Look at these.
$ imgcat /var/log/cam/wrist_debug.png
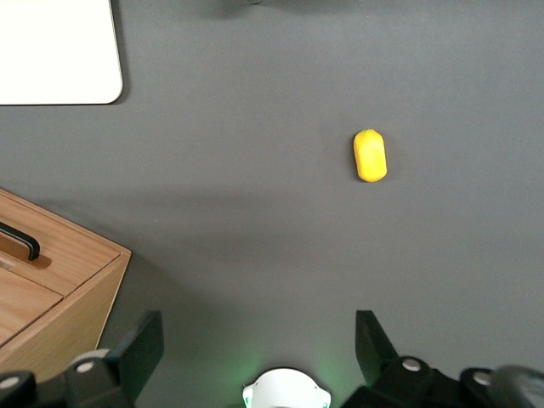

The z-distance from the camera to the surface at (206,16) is 48.7cm.
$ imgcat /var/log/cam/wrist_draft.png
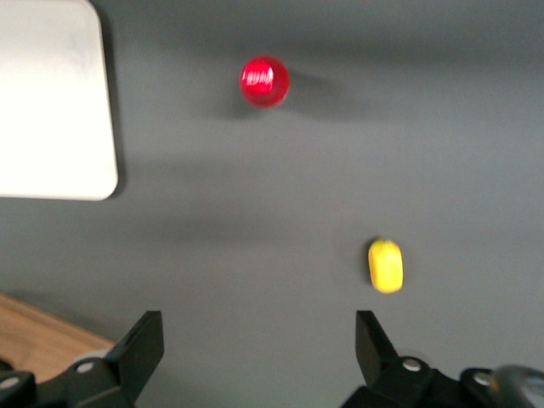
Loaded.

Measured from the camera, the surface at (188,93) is 43.9cm away.
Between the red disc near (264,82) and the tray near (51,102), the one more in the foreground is the red disc.
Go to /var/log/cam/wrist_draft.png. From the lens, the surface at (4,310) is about 51.8cm away.
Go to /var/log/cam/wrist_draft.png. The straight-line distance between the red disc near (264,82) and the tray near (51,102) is 35.4cm.
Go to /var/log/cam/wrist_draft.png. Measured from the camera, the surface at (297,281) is 52.0cm away.
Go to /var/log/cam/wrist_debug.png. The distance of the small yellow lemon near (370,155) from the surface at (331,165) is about 7.3cm.
